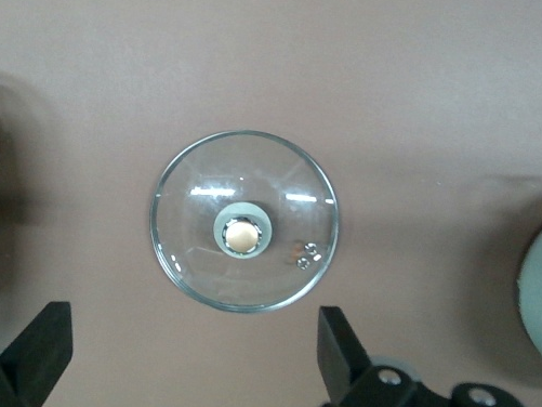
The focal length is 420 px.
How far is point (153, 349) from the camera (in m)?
0.575
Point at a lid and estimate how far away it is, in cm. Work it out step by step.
Position in the image: (246, 209)
Opposite edges: (150, 221), (338, 221)
Size in the image = 338 - 150 = 188 px
Real size ≈ 24.1 cm
Distance from the camera = focal length · real size / size in the image = 420 · 24.1 / 188 = 53.8 cm
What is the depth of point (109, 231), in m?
0.560
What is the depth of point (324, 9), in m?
0.503
